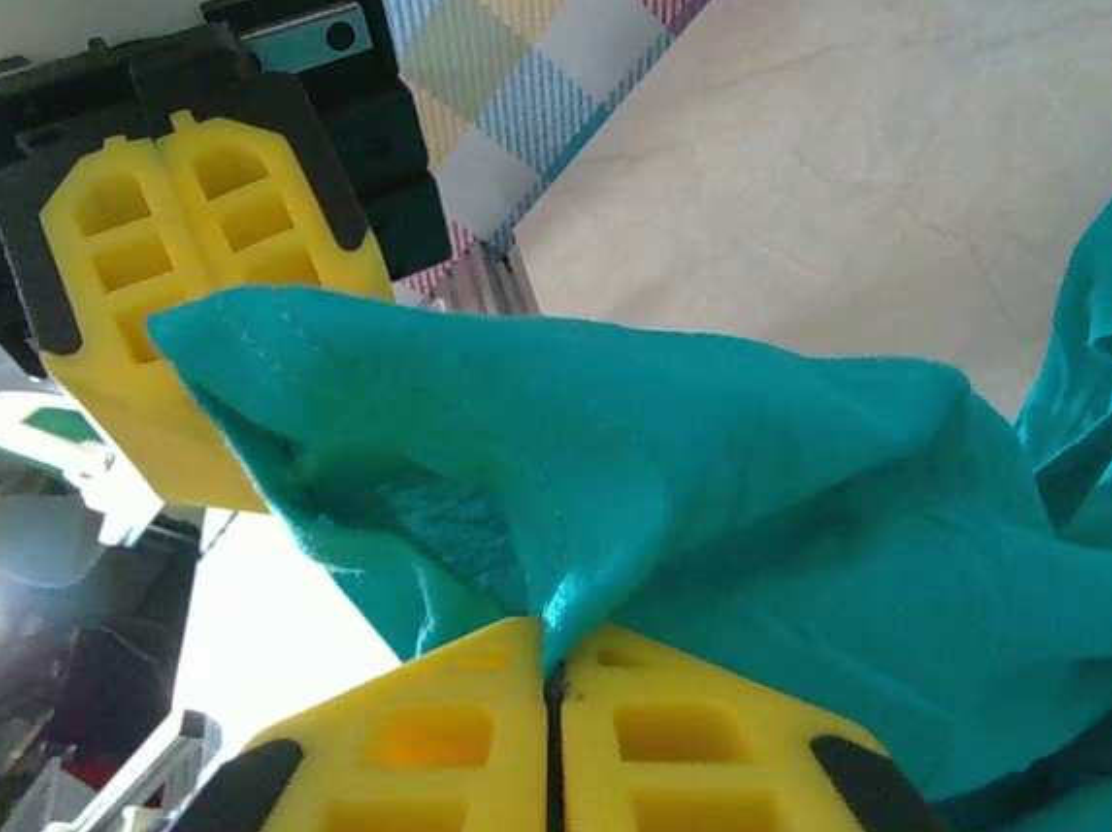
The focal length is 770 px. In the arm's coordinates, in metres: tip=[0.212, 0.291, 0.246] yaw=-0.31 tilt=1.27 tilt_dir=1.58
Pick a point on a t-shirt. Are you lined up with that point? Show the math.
T-shirt: pixel (746, 466)
Spot straight below the gripper: below the picture
Offset right in the picture: about 0.027 m
Offset up in the picture: about 0.018 m
Picture right, in the arm's axes = (cos(yaw), sin(yaw)) = (cos(-0.31), sin(-0.31)) = (0.952, -0.305)
Picture up, in the arm's axes = (-sin(yaw), cos(yaw)) = (0.305, 0.952)
Move = offset right * picture right + offset up * picture up = 0.027 * (0.952, -0.305) + 0.018 * (0.305, 0.952) = (0.031, 0.009) m
Target = tip + move = (0.212, 0.291) + (0.031, 0.009) = (0.243, 0.300) m
Length of the move = sqrt(0.031^2 + 0.009^2) = 0.032 m
Lined up (within 0.02 m)? 0.032 >= 0.02, so no
